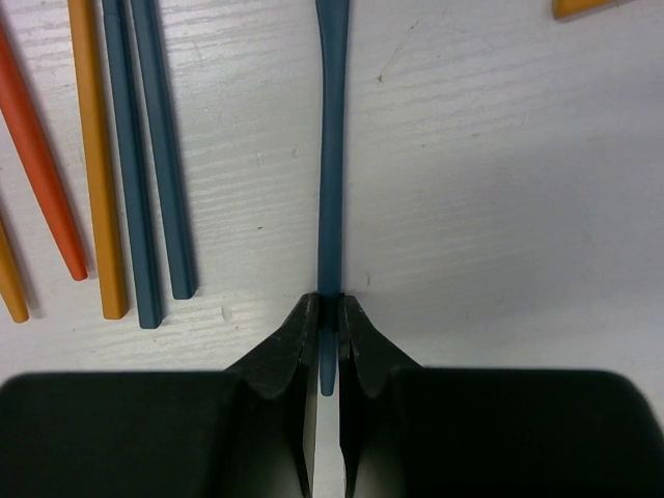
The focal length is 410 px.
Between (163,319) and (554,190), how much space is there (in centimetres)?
14.7

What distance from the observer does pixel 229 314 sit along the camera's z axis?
5.94 inches

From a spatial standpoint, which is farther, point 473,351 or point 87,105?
point 473,351

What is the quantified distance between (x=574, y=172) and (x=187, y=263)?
0.448 feet

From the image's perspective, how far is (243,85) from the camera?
0.421 ft

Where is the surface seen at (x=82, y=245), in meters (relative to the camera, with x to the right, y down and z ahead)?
(-0.086, -0.001, 0.142)

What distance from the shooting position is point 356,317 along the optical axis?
0.380 ft

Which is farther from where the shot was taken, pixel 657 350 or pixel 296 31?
pixel 657 350

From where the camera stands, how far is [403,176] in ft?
0.451

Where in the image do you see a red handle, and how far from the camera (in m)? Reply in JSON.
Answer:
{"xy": [36, 176], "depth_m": 0.132}

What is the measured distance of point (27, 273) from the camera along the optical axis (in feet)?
0.476

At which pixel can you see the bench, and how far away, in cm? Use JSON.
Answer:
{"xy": [488, 208], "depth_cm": 14.1}

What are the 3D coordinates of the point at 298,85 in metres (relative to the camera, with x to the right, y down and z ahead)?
(-0.009, -0.051, 0.129)

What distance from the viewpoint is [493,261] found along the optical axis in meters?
0.147

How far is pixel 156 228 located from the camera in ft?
0.464

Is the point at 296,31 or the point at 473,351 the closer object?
the point at 296,31

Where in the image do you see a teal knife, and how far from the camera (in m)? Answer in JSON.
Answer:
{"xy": [330, 156], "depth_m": 0.132}

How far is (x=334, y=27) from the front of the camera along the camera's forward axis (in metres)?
0.122

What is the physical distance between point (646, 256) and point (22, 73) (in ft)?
0.723

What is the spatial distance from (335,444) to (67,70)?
166 mm

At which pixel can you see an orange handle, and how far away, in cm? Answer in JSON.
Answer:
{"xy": [94, 156], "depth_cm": 13.1}
